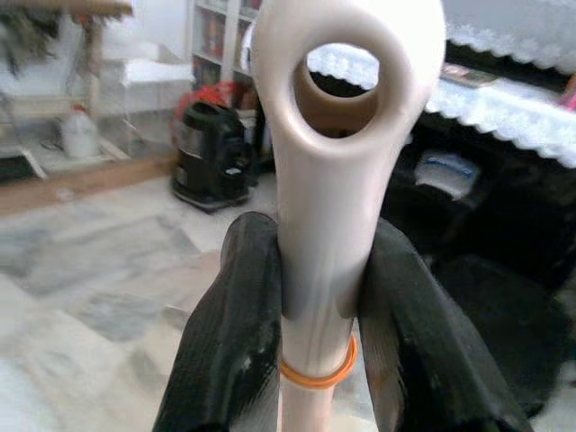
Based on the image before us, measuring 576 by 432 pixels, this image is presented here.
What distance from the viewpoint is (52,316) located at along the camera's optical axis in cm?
98.3

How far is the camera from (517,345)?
3.011ft

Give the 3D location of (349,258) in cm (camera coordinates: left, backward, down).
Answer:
(-1.2, -7.6, 0.9)

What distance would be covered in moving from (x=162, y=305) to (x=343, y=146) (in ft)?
3.700

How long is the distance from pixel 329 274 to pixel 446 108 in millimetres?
1172

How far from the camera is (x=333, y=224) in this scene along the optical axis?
7.0 cm

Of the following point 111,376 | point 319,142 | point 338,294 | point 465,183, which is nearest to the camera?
point 319,142

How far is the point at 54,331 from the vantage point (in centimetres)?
94.9

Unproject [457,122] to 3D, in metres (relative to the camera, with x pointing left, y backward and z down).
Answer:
(-0.498, -1.103, -0.273)

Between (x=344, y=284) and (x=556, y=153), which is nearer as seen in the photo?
(x=344, y=284)

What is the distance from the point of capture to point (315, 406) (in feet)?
0.378

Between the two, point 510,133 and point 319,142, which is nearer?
point 319,142

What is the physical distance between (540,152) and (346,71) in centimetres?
64.0

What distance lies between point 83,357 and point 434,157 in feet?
3.778

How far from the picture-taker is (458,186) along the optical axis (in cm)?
109.0

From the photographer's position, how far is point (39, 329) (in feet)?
3.104

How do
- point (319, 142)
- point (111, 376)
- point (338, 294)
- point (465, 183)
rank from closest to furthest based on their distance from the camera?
1. point (319, 142)
2. point (338, 294)
3. point (111, 376)
4. point (465, 183)

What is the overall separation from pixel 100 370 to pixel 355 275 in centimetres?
101.9

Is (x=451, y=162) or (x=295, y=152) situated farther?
(x=451, y=162)

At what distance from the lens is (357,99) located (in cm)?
7.0

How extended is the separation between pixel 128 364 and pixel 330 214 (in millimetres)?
1021

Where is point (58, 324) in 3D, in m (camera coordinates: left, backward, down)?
(0.618, -0.967, 0.294)

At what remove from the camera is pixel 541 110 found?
3.238 ft
